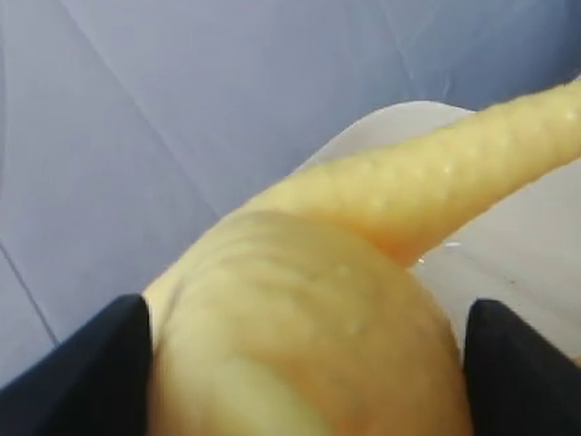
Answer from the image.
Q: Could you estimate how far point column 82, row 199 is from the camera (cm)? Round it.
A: 53 cm.
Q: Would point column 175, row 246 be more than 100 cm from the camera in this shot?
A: Nope.
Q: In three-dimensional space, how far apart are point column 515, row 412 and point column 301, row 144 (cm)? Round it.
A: 54 cm.
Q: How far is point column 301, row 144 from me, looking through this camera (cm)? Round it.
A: 63 cm.
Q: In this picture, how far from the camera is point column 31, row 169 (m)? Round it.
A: 0.49 m.
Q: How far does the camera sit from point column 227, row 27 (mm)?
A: 522 mm.
